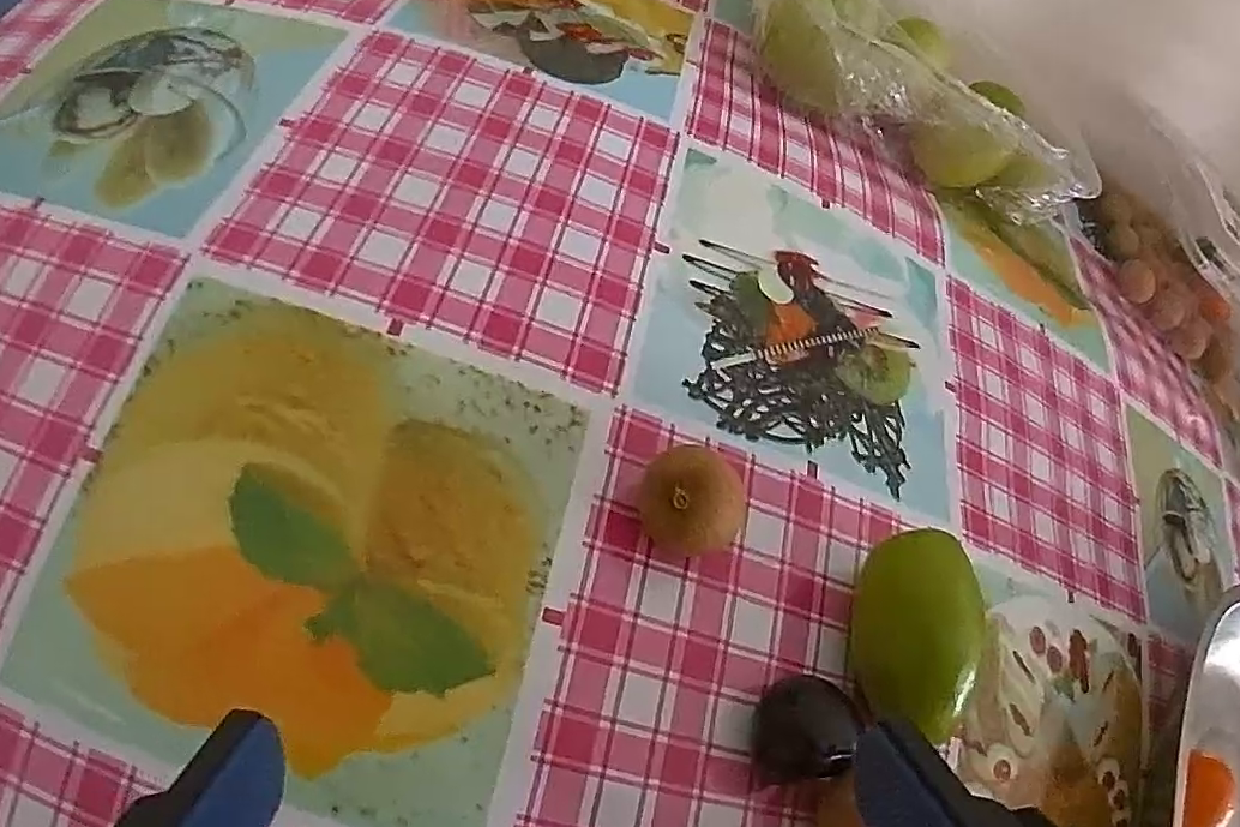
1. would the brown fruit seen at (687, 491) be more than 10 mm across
yes
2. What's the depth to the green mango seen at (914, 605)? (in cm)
16.1 cm
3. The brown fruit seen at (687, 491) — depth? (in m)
0.163 m
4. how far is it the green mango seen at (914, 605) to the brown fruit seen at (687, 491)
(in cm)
6.2 cm
